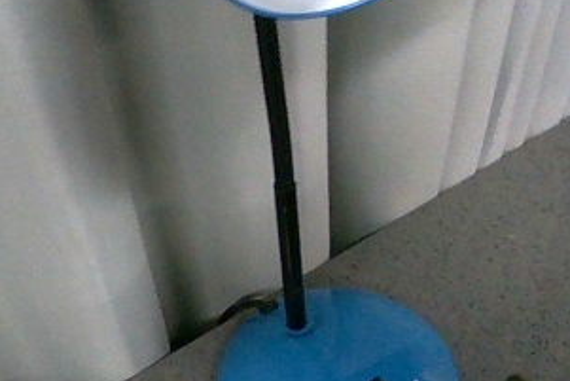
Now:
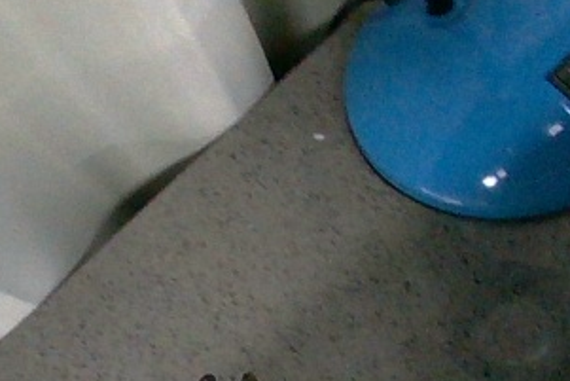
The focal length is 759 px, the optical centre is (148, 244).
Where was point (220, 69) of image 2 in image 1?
[126, 331]
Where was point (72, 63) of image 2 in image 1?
[14, 300]
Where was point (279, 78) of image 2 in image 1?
[173, 350]
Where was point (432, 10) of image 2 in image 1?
[290, 325]
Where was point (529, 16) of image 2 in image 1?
[358, 344]
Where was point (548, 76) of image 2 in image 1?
out of view
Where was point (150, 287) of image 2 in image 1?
out of view
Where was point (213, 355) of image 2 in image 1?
out of view
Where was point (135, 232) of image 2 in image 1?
out of view
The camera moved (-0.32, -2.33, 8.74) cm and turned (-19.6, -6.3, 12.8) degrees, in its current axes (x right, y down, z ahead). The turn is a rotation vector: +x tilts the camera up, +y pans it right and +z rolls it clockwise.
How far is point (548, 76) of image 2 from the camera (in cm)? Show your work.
Same point in image 1: out of view, so can't triangulate
Depth ≈ 31.4 cm
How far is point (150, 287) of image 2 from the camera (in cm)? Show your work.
Same point in image 1: out of view, so can't triangulate
Depth ≈ 38.0 cm
